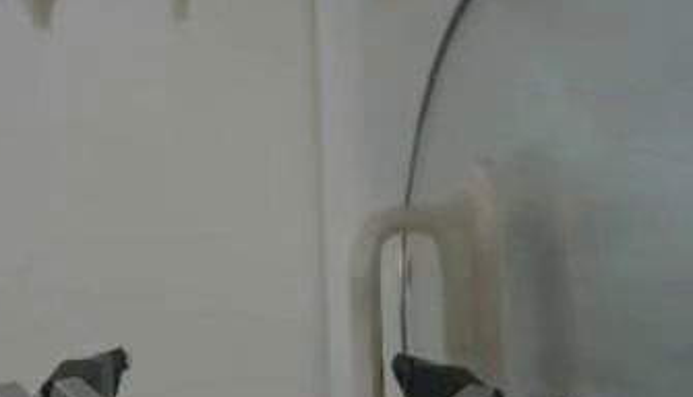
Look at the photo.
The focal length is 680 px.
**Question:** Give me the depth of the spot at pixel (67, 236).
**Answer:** Relative to the camera, the spot at pixel (67, 236) sits at a depth of 581 mm.

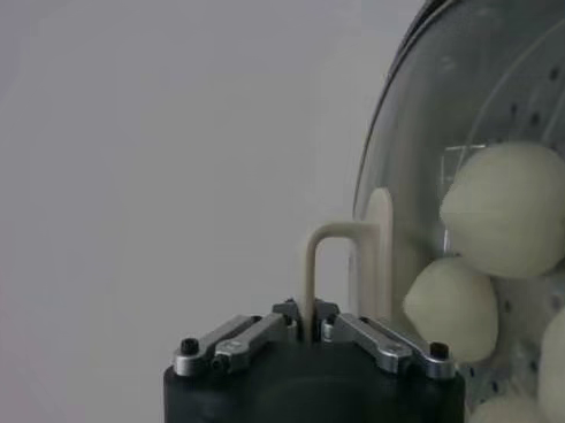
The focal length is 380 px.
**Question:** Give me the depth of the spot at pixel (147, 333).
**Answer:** Relative to the camera, the spot at pixel (147, 333) sits at a depth of 520 mm.

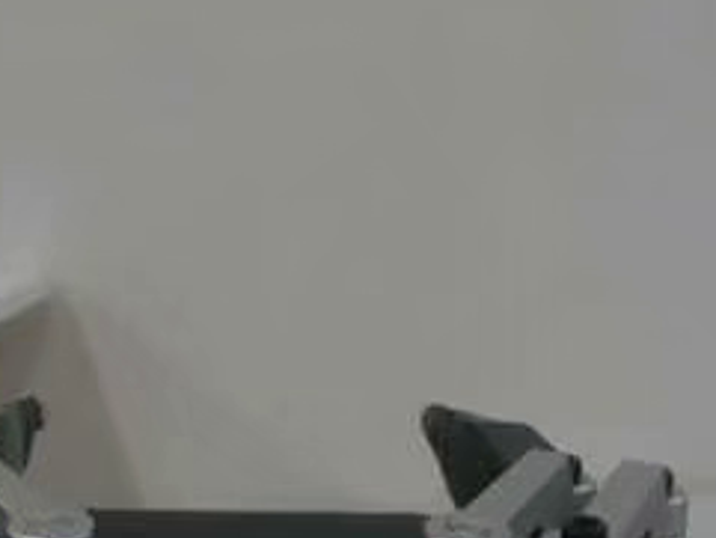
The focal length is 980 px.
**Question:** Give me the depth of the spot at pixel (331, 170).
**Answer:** Relative to the camera, the spot at pixel (331, 170) sits at a depth of 739 mm.

